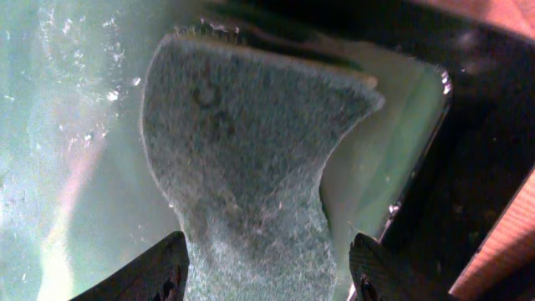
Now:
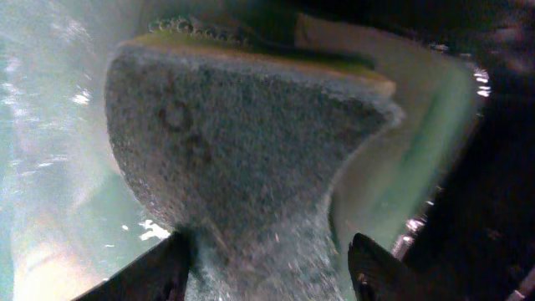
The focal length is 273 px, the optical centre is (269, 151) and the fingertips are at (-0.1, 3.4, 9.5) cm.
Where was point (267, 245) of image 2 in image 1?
[273, 211]
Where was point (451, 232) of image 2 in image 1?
[424, 208]
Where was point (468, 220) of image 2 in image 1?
[436, 196]
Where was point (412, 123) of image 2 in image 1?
[393, 116]
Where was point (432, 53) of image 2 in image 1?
[406, 57]
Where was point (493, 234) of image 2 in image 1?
[459, 209]
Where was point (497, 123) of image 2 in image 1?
[458, 116]
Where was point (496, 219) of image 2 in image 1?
[459, 196]
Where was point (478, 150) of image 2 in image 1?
[445, 138]
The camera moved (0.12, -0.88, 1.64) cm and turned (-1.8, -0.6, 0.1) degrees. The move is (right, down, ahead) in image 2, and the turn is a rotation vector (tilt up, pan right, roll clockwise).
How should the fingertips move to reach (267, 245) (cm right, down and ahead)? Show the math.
Same point in image 1: (273, 211)
Lens distortion: small
Corrected for the turn = (273, 211) rotated by (1.8, 0.6, -0.1) degrees = (276, 202)
Parallax in y = 202 - 245 = -43 px
Pixels from centre = 202 - 151 = 51 px
Depth = (focal length * move down - pixels from centre * move ahead) / parallax = (273 * (-0.88) - 51 * 1.64) / (-43) = (-240.24 - 83.64) / (-43) = -323.88 / (-43) = 7.5 cm
Right of the camera = (x - centre x) * depth / focal length = (267 - 269) * 7.5 / 273 = -0.1 cm
Down from the camera = (y - centre y) * depth / focal length = (245 - 151) * 7.5 / 273 = 2.6 cm
From the fingertips = (right, down, depth) - fingertips = (-0.1, 2.6, 7.5) - (-0.1, 3.4, 9.5) = (0.0, -0.8, -2.0) cm
Is that point where the fingertips would close? maybe
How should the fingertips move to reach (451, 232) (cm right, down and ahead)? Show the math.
Same point in image 1: (424, 208)
Lens distortion: small
Corrected for the turn = (424, 208) rotated by (1.8, 0.6, -0.1) degrees = (427, 199)
Parallax in y = 199 - 232 = -33 px
Pixels from centre = 199 - 151 = 48 px
Depth = (focal length * move down - pixels from centre * move ahead) / parallax = (273 * (-0.88) - 48 * 1.64) / (-33) = (-240.24 - 78.72) / (-33) = -318.96 / (-33) = 9.7 cm
Right of the camera: about 6.6 cm
Down from the camera: about 2.9 cm
From the fingertips = (right, down, depth) - fingertips = (6.6, 2.9, 9.7) - (-0.1, 3.4, 9.5) = (6.7, -0.5, 0.2) cm
Is that point where the fingertips would close? no
